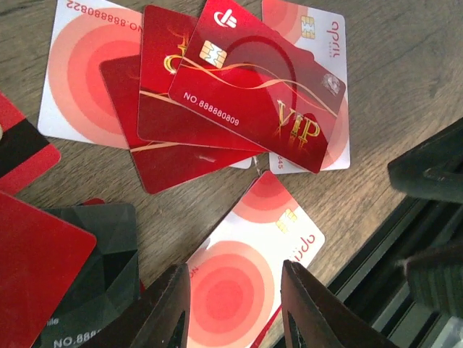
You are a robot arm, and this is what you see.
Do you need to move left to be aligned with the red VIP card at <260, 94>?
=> no
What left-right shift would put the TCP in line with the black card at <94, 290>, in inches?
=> That's 2.1 in left.
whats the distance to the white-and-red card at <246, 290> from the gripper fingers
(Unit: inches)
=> Around 1.7 in to the white-and-red card at <246, 290>.
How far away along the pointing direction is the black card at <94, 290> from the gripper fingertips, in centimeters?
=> 0.6 cm.
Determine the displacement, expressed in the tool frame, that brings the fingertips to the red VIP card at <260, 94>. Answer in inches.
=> Move 0.5 in right, 2.0 in up and 2.6 in forward.
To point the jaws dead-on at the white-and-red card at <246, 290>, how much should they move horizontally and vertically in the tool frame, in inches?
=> It's 0.2 in right and 1.3 in down.
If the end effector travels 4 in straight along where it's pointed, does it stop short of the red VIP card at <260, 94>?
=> no
